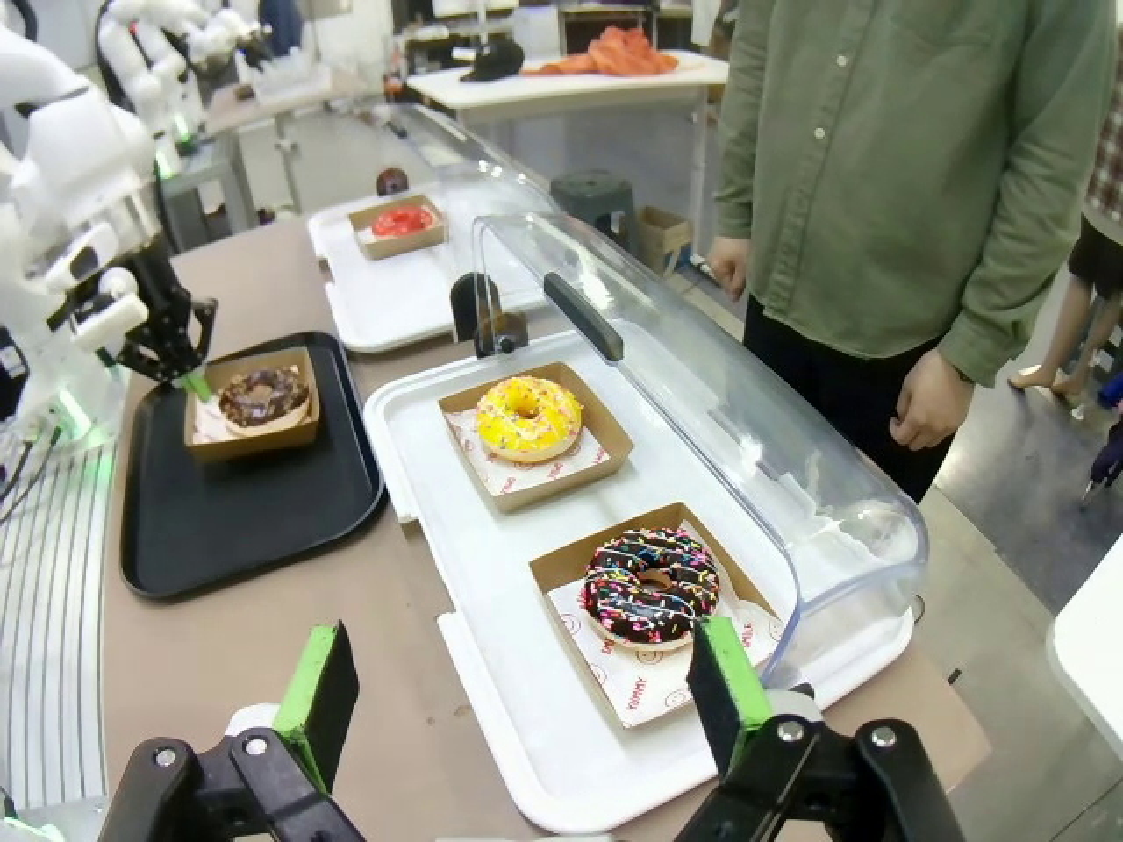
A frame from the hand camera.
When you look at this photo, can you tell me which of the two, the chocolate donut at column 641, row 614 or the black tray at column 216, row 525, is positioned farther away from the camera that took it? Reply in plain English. Of the chocolate donut at column 641, row 614 and the black tray at column 216, row 525, the one farther from the camera is the black tray.
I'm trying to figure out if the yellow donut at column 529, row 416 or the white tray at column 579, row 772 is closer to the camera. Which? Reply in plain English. Between the yellow donut at column 529, row 416 and the white tray at column 579, row 772, the one more in the foreground is the white tray.
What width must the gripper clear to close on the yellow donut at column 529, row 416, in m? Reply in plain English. The real width of the yellow donut at column 529, row 416 is roughly 0.089 m.
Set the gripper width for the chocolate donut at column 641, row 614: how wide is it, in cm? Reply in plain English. Edge to edge, the chocolate donut at column 641, row 614 spans 9.2 cm.
